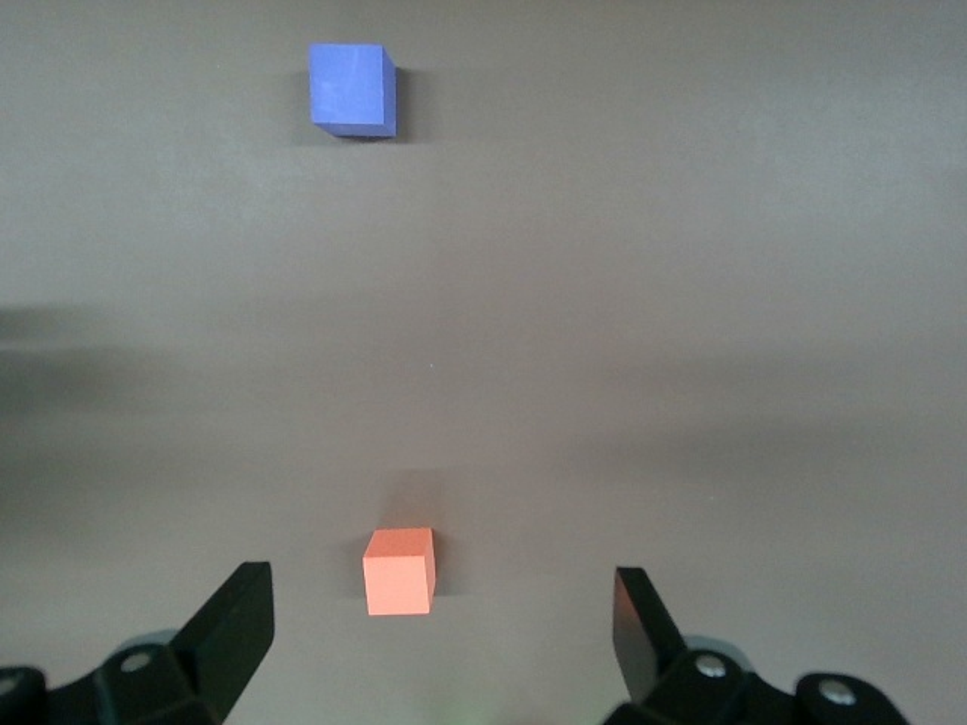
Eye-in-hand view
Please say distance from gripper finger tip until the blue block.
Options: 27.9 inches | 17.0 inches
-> 17.0 inches
